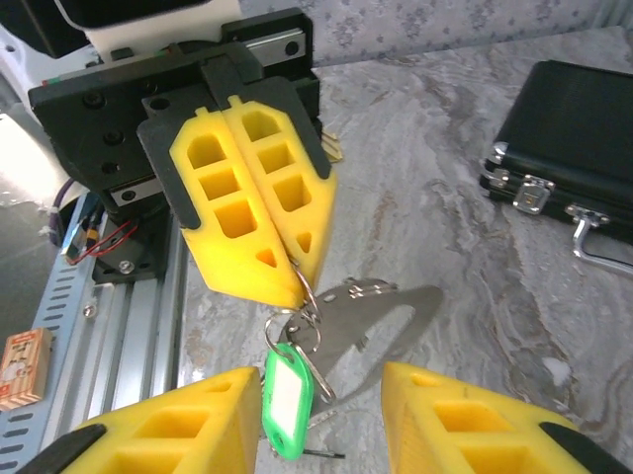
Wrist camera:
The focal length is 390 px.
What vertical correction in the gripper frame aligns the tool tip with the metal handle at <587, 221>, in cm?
6.3 centimeters down

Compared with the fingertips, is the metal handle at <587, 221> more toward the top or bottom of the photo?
top

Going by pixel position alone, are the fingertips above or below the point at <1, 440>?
above

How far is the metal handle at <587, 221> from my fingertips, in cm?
35.4 centimeters

